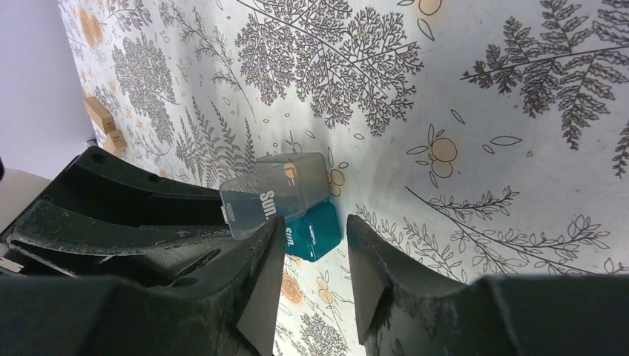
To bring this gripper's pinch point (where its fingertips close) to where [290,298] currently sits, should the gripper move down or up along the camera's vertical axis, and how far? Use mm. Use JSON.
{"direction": "down", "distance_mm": 73}

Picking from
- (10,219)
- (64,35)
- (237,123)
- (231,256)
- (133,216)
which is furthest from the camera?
(64,35)

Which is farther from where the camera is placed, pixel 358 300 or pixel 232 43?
pixel 232 43

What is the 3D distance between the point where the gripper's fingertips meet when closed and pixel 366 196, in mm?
30

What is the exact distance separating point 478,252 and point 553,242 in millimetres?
27

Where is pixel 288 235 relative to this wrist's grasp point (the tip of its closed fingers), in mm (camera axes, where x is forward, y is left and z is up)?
(27, 15, -11)

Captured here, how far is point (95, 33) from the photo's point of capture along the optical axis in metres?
0.38

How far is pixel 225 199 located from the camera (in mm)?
151

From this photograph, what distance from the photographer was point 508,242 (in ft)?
0.39

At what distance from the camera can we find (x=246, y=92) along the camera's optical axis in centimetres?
20.2

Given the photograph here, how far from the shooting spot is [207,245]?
171 mm

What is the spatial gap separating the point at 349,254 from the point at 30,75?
66.6 centimetres

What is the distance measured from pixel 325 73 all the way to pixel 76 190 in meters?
0.15

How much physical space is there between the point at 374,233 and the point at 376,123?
0.05 m

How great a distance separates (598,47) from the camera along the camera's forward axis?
85mm

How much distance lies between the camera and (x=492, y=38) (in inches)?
3.96

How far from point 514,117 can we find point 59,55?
0.70 m

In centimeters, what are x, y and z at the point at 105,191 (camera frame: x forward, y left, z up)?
(18.4, 12.3, -0.6)

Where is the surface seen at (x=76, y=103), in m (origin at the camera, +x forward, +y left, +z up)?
(0.594, 0.451, 0.146)

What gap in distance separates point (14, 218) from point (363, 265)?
0.548 feet

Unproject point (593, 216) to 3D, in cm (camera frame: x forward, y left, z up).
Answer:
(9.7, -8.5, -1.1)

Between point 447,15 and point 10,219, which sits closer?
point 447,15

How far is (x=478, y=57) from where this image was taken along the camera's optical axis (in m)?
0.10

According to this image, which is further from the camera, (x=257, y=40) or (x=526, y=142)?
(x=257, y=40)

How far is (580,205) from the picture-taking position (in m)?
0.10

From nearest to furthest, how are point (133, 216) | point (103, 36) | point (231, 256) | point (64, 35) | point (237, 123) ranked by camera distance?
1. point (231, 256)
2. point (133, 216)
3. point (237, 123)
4. point (103, 36)
5. point (64, 35)

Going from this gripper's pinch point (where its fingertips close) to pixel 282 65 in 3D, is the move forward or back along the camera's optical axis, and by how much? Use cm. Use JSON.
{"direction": "forward", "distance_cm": 2.2}
